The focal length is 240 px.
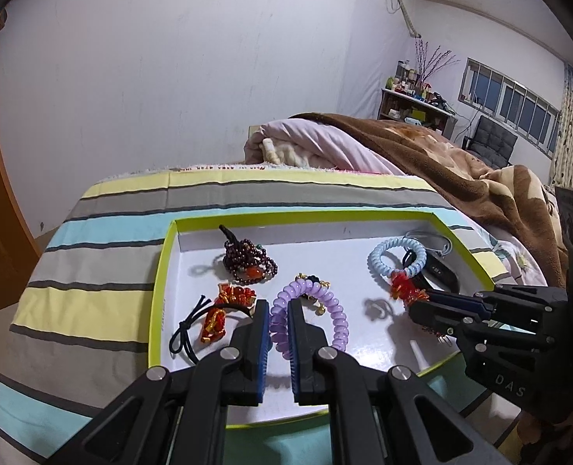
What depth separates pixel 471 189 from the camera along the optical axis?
1.745 ft

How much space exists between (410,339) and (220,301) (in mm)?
143

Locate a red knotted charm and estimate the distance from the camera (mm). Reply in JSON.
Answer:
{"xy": [403, 290], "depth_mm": 161}

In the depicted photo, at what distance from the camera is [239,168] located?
329mm

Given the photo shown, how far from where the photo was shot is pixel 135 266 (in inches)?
6.82

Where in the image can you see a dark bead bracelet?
[247,259]

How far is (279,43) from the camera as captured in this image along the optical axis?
1.055 m

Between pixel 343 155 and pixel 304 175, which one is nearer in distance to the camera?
pixel 304 175

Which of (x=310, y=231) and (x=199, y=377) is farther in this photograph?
(x=310, y=231)

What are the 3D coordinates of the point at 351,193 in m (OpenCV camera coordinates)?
(0.088, -0.054, 0.316)

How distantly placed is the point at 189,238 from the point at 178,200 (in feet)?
0.292

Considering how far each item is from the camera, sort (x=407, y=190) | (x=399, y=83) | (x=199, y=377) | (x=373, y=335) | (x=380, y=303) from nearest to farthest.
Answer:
(x=199, y=377) < (x=373, y=335) < (x=380, y=303) < (x=407, y=190) < (x=399, y=83)

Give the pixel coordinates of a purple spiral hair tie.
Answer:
(335, 311)

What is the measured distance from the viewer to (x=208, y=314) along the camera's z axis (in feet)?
0.451

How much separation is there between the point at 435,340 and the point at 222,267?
0.606 feet

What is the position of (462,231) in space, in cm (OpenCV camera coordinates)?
(26.0, -0.5, 28.6)

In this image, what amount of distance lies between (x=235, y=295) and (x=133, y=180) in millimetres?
247

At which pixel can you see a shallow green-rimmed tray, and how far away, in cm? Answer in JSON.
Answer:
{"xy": [159, 272], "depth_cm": 13.4}

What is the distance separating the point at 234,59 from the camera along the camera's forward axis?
971 millimetres

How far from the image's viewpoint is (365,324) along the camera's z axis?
160mm

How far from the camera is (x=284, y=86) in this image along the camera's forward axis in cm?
127.0
